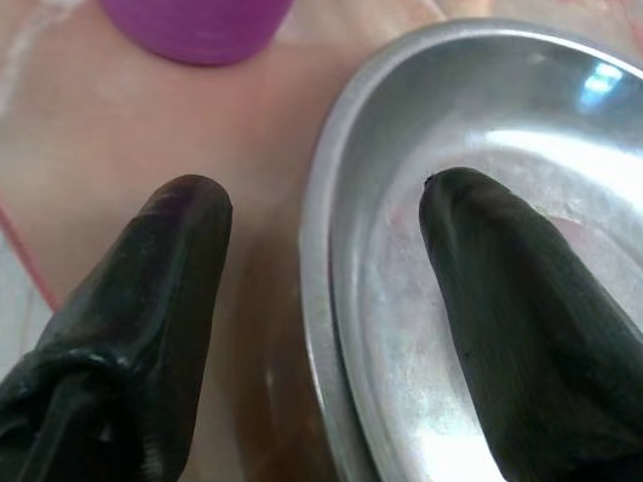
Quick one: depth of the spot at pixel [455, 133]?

6.2 inches.

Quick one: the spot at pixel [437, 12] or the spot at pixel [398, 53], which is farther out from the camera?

The spot at pixel [437, 12].

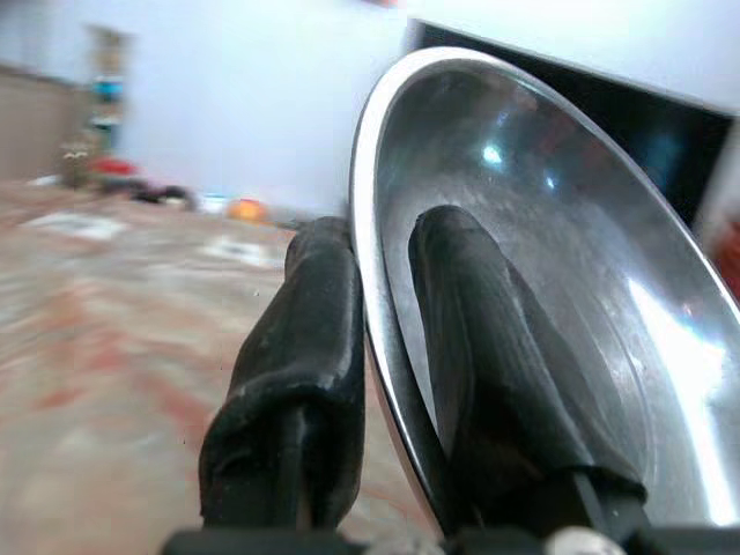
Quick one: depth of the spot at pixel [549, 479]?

2.6 inches.

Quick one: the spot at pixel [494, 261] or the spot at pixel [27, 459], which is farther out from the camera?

The spot at pixel [27, 459].

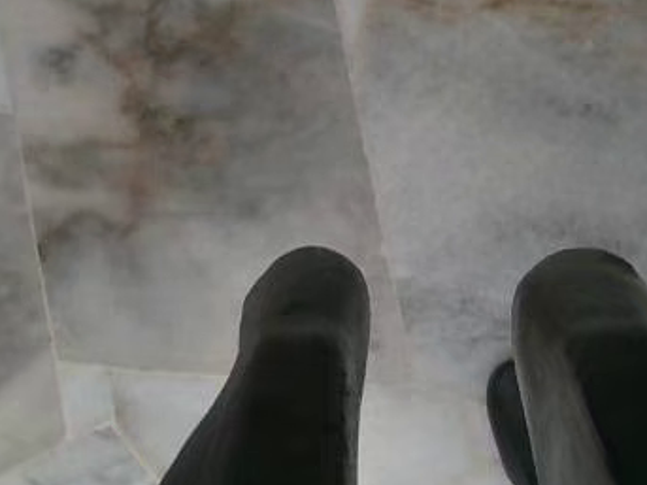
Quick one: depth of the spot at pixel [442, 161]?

25.0 inches.

